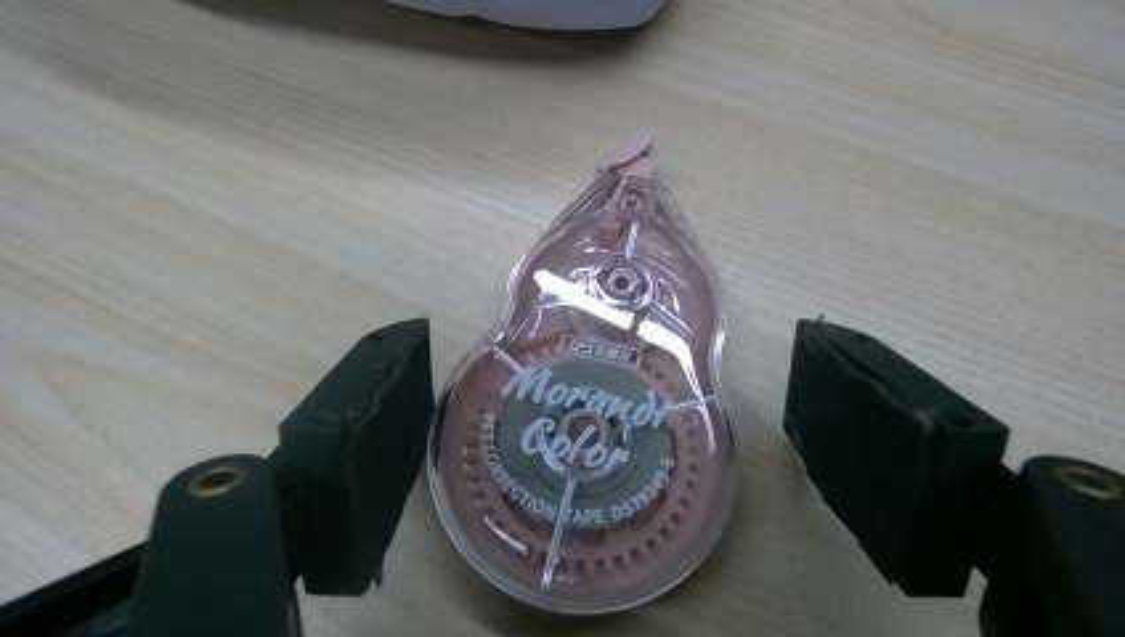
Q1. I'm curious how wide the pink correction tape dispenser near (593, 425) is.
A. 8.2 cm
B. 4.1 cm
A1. B

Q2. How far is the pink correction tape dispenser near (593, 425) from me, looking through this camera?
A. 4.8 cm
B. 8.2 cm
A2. B

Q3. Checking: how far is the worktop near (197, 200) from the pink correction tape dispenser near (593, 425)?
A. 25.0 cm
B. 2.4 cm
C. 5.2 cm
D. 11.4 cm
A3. D

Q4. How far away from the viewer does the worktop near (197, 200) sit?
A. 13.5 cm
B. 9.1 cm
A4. A

